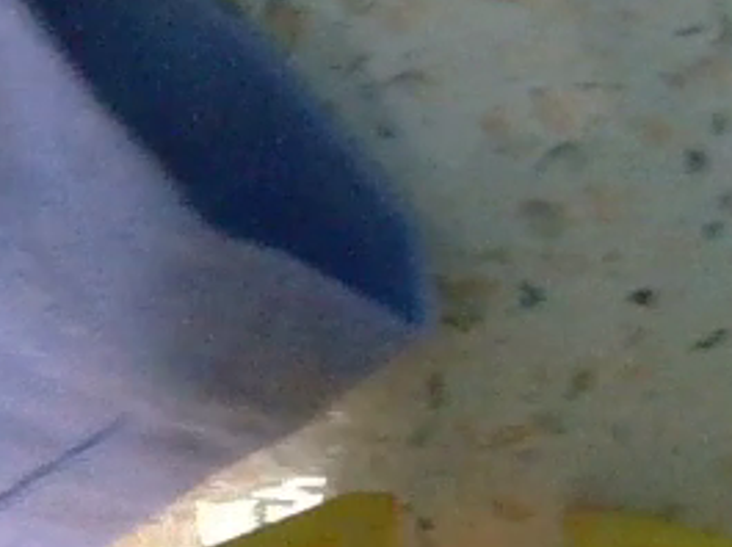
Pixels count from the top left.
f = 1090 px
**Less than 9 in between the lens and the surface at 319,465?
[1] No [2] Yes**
2

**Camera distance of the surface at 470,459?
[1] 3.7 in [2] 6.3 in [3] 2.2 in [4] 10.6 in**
1

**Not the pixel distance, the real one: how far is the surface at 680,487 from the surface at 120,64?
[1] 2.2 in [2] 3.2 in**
1

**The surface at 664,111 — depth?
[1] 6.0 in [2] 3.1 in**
2

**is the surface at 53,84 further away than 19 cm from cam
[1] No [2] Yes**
1

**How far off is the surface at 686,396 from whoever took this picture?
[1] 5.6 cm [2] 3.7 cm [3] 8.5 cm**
3

